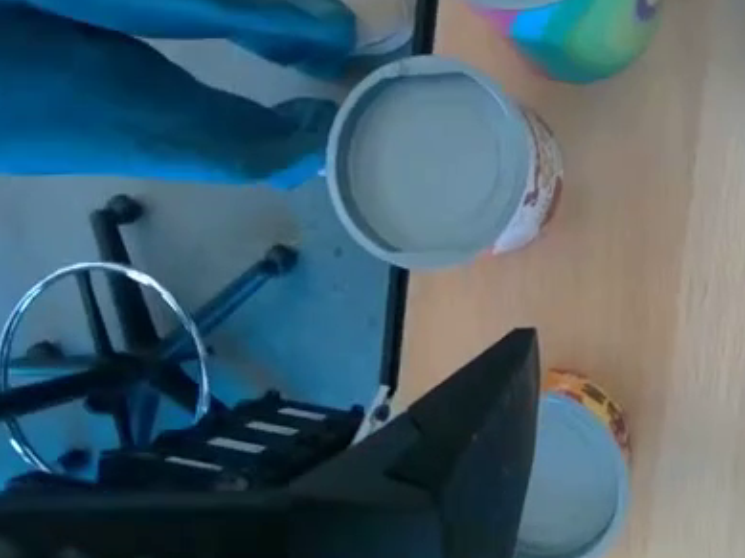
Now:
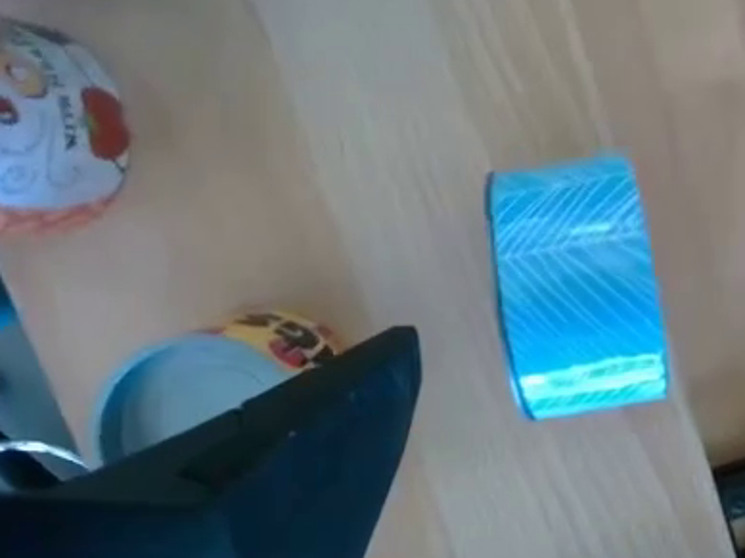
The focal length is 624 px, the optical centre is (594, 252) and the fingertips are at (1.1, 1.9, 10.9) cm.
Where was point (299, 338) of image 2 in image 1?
[617, 422]
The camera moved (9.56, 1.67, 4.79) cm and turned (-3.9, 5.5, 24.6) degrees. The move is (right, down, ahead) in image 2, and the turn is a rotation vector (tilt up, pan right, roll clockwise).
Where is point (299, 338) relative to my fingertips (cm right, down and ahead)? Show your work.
Match in image 1: (617, 422)
Lens distortion: small
Corrected for the turn = (617, 422) rotated by (3.9, -5.5, -24.6) degrees = (617, 366)
Shift in x = 617 - 299 = 318 px
Pixels from centre = 617 - 594 = 23 px
Depth = (focal length * move right - pixels from centre * move ahead) / shift = (624 * 9.56 - 23 * 4.79) / 318 = (5965.44 - 110.17) / 318 = 5855.27 / 318 = 18.4 cm
Right of the camera = (x - centre x) * depth / focal length = (299 - 594) * 18.4 / 624 = -8.7 cm
Down from the camera = (y - centre y) * depth / focal length = (338 - 252) * 18.4 / 624 = 2.5 cm
Offset = (right, down, depth) - fingertips = (-8.7, 2.5, 18.4) - (1.1, 1.9, 10.9) = (-9.8, 0.6, 7.5) cm
Would the fingertips close on that exact spot? no
